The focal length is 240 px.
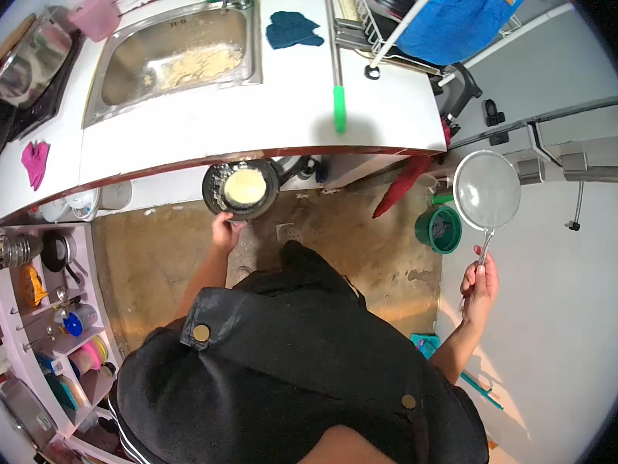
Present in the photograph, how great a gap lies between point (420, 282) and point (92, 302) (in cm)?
216.1

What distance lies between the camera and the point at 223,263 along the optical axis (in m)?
0.51

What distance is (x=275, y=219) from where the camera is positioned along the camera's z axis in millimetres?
1268

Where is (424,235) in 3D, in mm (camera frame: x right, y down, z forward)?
(749, 22, 1402)

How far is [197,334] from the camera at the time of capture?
18.2cm

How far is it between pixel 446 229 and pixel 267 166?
1075 millimetres

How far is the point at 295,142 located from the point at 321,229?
0.96m

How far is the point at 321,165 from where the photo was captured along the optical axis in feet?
3.92

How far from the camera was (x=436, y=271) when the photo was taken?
1438 mm

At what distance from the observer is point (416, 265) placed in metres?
1.40

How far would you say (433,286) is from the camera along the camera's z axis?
1418mm

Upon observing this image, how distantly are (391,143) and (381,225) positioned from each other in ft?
3.25

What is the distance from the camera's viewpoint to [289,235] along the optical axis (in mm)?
1263

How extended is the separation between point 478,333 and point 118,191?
1.45 meters

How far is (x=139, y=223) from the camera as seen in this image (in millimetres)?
1126

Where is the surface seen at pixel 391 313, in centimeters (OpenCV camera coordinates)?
(54.1, 51.8, 140.1)

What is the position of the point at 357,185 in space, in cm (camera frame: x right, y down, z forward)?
(27.3, -25.9, 129.7)

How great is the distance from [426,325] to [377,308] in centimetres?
42.3
